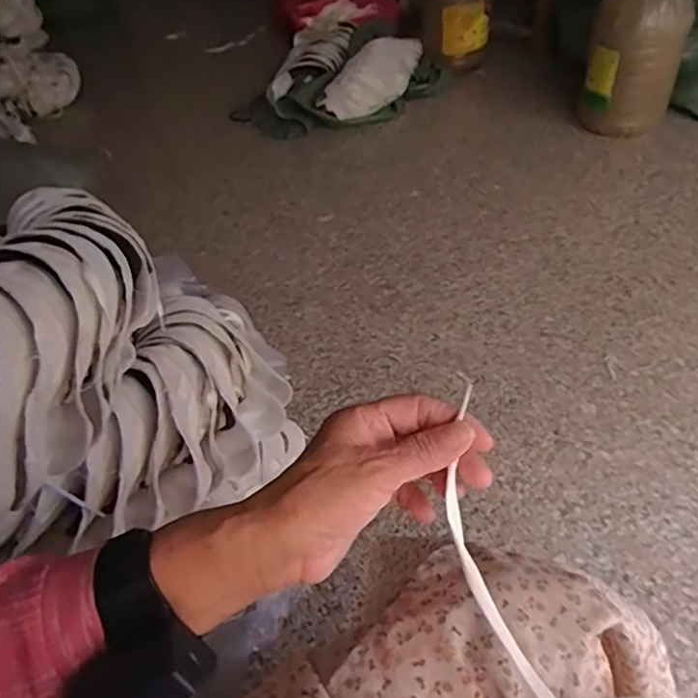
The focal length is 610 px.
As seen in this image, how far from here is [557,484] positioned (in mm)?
884

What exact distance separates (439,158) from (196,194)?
0.577m

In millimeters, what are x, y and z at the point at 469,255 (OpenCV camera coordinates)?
(238, -187, 1224)

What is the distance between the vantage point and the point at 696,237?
1.212m

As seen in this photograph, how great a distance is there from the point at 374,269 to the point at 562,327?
369 mm

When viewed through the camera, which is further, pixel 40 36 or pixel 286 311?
pixel 40 36

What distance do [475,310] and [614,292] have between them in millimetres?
255

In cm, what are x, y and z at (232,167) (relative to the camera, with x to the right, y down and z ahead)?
(-27.1, -42.1, 138.4)

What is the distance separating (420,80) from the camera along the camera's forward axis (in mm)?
1695

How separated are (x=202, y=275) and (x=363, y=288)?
364 millimetres

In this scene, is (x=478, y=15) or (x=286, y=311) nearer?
(x=286, y=311)

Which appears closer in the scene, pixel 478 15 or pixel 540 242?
pixel 540 242

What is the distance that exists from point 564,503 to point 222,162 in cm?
100.8

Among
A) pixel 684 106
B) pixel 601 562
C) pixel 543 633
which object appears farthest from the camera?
pixel 684 106

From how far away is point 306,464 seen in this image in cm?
31.4

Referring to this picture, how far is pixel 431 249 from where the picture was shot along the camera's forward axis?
4.038 ft

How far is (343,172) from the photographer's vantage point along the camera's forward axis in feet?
4.732

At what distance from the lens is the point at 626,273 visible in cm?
116.5

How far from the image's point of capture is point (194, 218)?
1.301 meters

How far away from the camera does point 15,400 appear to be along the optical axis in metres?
0.444

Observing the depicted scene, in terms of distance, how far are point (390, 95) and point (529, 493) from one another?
3.798 ft

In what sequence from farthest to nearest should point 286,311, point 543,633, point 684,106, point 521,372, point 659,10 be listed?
1. point 684,106
2. point 659,10
3. point 286,311
4. point 521,372
5. point 543,633

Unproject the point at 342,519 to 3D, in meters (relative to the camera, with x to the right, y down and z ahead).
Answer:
(-0.004, 0.084, 0.301)
